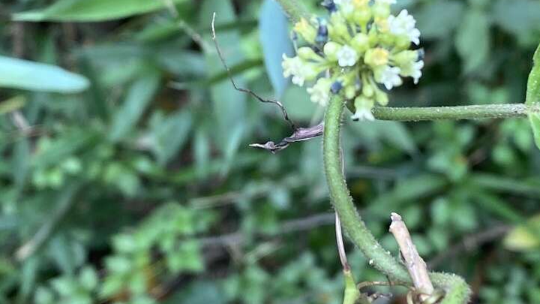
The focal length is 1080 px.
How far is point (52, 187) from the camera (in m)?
0.56
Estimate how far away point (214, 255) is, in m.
0.65
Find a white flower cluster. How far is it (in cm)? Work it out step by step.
Location: (356, 51)
Opposite edges: (285, 74), (417, 31)
Apparent size = sqrt((417 - 285)**2 + (74 - 31)**2) = 139 px
Actual size ~ 2.6 cm
Depth = focal length * actual size / apparent size = 1080 * 2.6 / 139 = 20.2 cm
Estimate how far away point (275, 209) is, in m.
0.62
